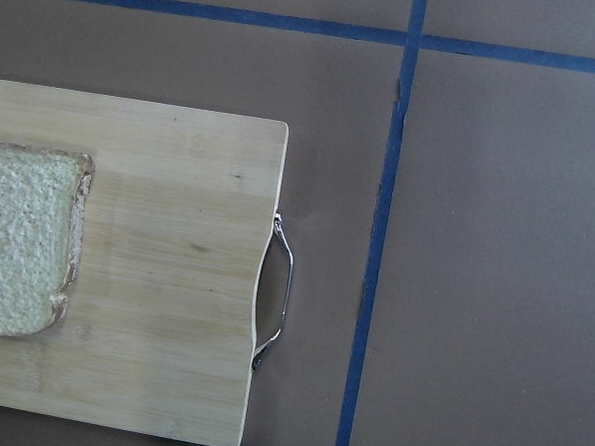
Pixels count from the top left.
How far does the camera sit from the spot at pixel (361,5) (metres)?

0.339 m.

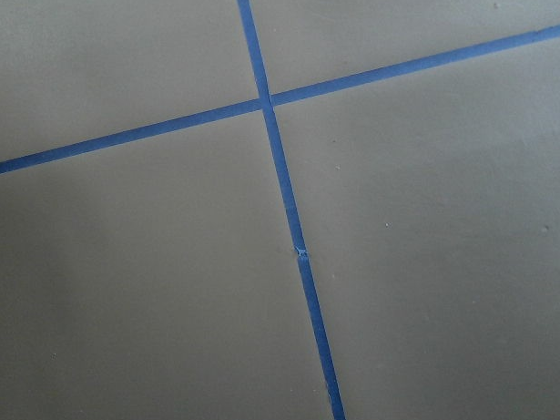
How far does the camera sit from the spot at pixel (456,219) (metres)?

0.363 m.

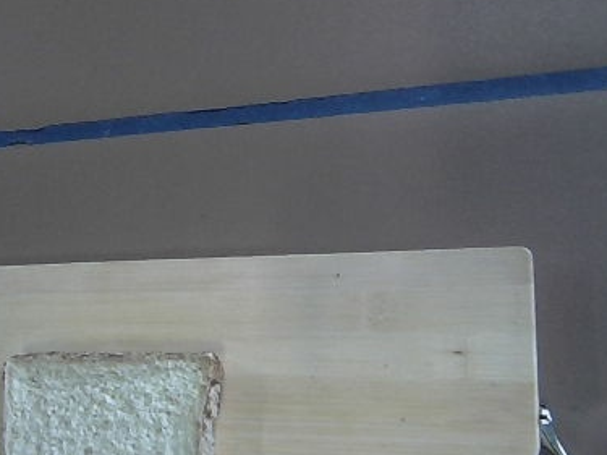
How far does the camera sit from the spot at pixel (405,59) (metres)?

0.365 m.

